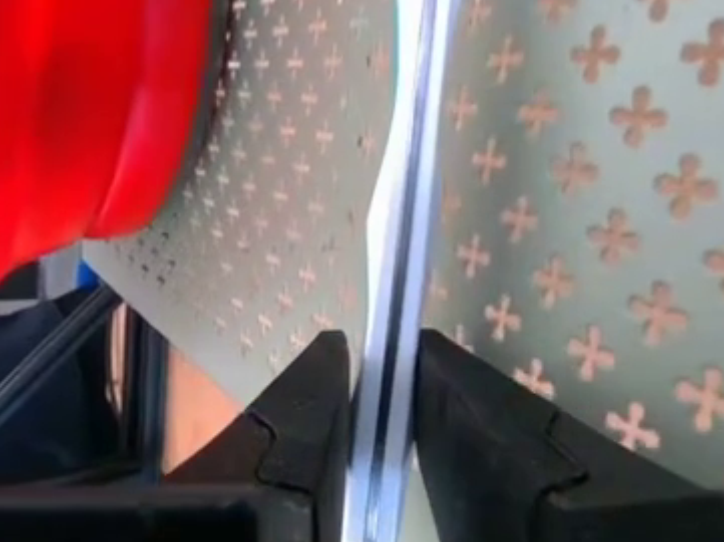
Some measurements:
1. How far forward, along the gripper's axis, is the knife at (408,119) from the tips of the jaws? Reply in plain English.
The approach-axis offset between the TCP and the knife at (408,119) is 0.5 centimetres.
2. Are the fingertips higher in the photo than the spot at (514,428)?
Yes.
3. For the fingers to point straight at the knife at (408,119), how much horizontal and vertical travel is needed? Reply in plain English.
To line the gripper up with the knife at (408,119), it should move 0.4 centimetres right and 3.9 centimetres up.
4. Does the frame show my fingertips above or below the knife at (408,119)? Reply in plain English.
In the frame, the fingertips are below the knife at (408,119).
